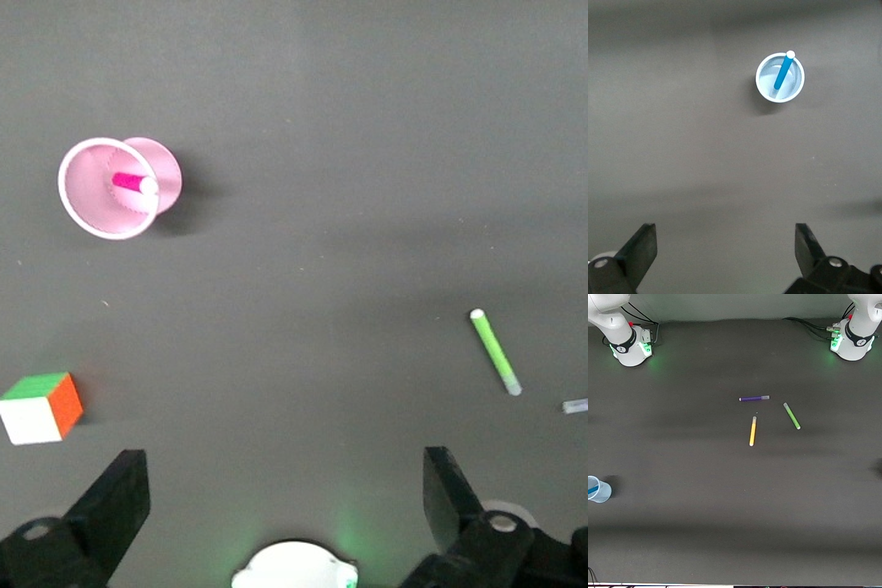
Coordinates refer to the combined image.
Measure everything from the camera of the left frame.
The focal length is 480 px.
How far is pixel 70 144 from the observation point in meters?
0.517

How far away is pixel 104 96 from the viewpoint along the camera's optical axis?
49.8 cm

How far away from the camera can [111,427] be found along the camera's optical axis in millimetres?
645

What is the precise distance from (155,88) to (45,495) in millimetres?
580

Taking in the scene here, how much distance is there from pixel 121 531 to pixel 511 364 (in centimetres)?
55.9

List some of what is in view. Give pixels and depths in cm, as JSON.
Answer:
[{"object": "green pen", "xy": [494, 353], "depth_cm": 57.0}, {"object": "pink marker", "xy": [135, 185], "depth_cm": 45.5}, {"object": "colour cube", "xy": [40, 408], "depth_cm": 57.2}]

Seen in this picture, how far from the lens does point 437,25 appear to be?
46.0 centimetres

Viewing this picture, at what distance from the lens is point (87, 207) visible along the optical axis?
18.15 inches

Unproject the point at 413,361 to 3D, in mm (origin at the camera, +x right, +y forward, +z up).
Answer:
(151, 593, -86)

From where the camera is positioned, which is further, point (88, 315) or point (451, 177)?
point (88, 315)

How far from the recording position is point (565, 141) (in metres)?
0.492

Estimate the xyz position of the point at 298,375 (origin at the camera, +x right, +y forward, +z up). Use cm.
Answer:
(0.6, 60.6, -10.4)

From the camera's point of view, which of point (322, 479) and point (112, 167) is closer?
point (112, 167)

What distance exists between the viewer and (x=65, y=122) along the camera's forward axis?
0.510 m

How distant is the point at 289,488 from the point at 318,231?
1.222 feet

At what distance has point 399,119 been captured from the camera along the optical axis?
0.493 m

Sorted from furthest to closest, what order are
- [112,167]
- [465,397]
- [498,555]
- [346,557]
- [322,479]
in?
[346,557] → [322,479] → [465,397] → [112,167] → [498,555]

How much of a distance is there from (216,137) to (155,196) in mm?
116
